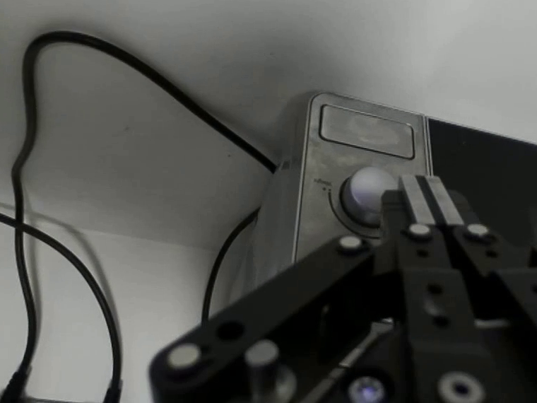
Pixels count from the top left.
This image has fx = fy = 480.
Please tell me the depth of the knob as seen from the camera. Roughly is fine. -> 0.25 m
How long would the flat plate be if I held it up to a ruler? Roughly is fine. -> 0.06 m
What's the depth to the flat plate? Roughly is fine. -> 0.29 m
